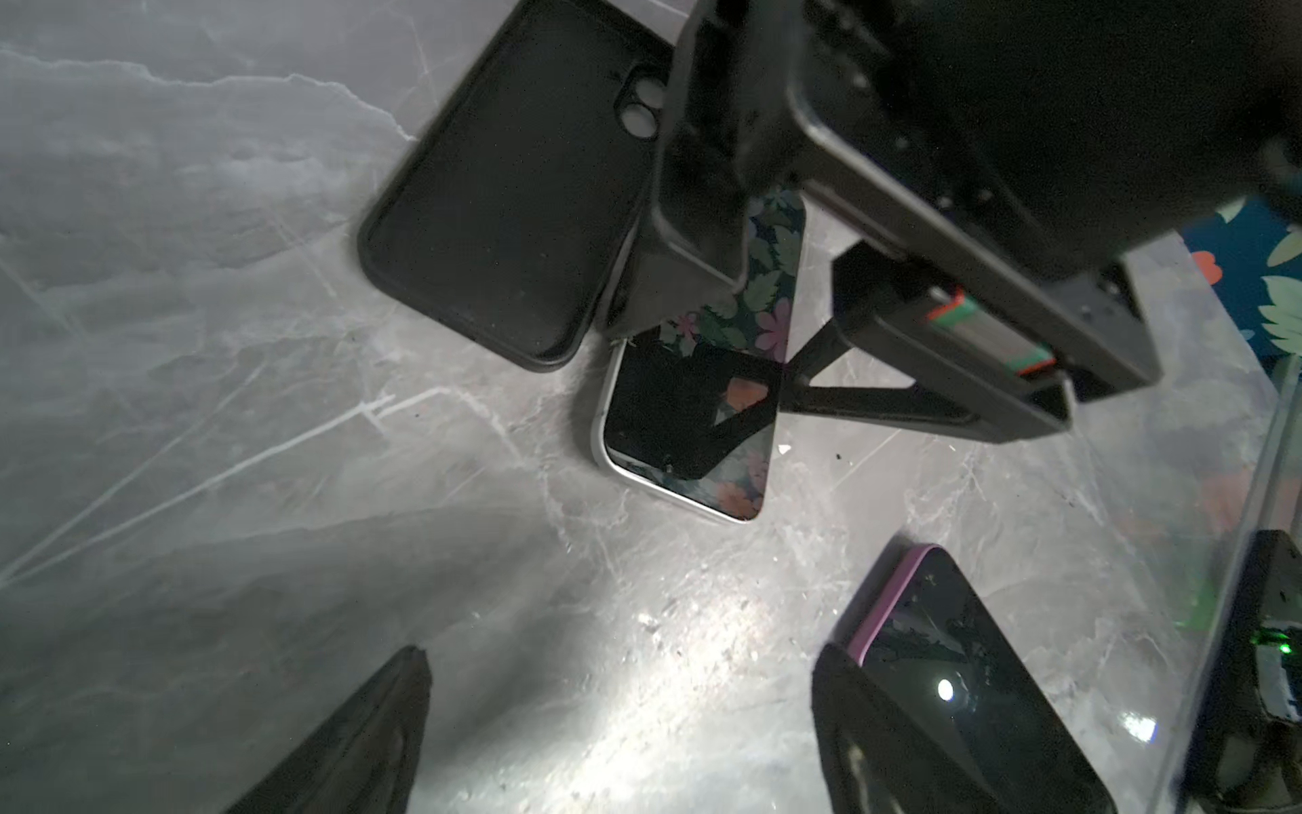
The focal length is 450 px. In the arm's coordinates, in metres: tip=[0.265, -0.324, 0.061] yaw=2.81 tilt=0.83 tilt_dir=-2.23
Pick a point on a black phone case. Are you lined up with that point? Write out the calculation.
Black phone case: pixel (506, 191)
Going straight down, the gripper lands at: (566, 641)
Error right in the image ≈ -0.029 m
Error up in the image ≈ 0.142 m
Image right, in the arm's axes = (cos(yaw), sin(yaw)) = (cos(2.81), sin(2.81)) = (-0.946, 0.326)
Image up, in the arm's axes = (-sin(yaw), cos(yaw)) = (-0.326, -0.946)
Move = error right × image right + error up × image up = -0.029 × (-0.946, 0.326) + 0.142 × (-0.326, -0.946) = (-0.019, -0.144) m
Goal = tip + move = (0.265, -0.324) + (-0.019, -0.144) = (0.246, -0.468) m
Length of the move = √((-0.019)² + (-0.144)²) = 0.145 m
Lined up (within 0.02 m)? 0.145 ≥ 0.02, so no
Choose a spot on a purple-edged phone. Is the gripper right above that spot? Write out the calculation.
Purple-edged phone: pixel (937, 656)
Going straight down, the gripper lands at: (566, 641)
Error right in the image ≈ 0.146 m
Error up in the image ≈ -0.012 m
Image right, in the arm's axes = (cos(yaw), sin(yaw)) = (cos(2.81), sin(2.81)) = (-0.946, 0.326)
Image up, in the arm's axes = (-sin(yaw), cos(yaw)) = (-0.326, -0.946)
Move = error right × image right + error up × image up = 0.146 × (-0.946, 0.326) + (-0.012) × (-0.326, -0.946) = (-0.134, 0.059) m
Goal = tip + move = (0.265, -0.324) + (-0.134, 0.059) = (0.131, -0.265) m
Length of the move = √((-0.134)² + 0.059²) = 0.146 m
Lined up (within 0.02 m)? 0.146 ≥ 0.02, so no
